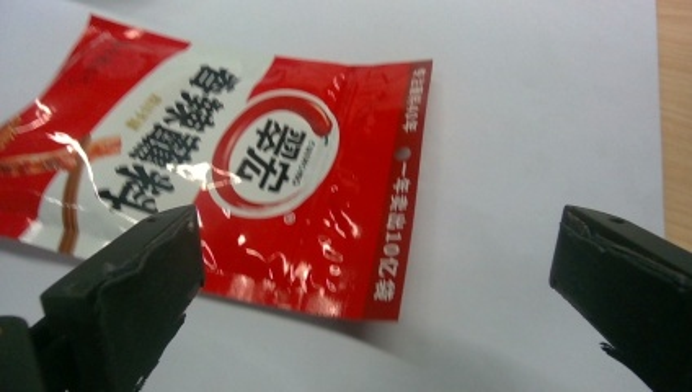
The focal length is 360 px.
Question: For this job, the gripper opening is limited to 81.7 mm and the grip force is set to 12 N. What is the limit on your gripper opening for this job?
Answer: 81.7 mm

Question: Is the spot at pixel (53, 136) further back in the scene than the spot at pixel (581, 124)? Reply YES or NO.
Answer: NO

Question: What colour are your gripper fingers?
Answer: They are black.

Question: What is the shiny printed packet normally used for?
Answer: It is normally used to hold and sell a food product, keeping it sealed until it is opened.

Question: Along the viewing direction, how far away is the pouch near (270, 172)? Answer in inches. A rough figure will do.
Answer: about 7 inches

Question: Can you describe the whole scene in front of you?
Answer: A shiny red and white packet with Chinese writing lies on a white surface, towards the left of the view. My two dark gripper fingers reach in from the lower left and right, and a strip of wood-coloured surface shows along the right edge.

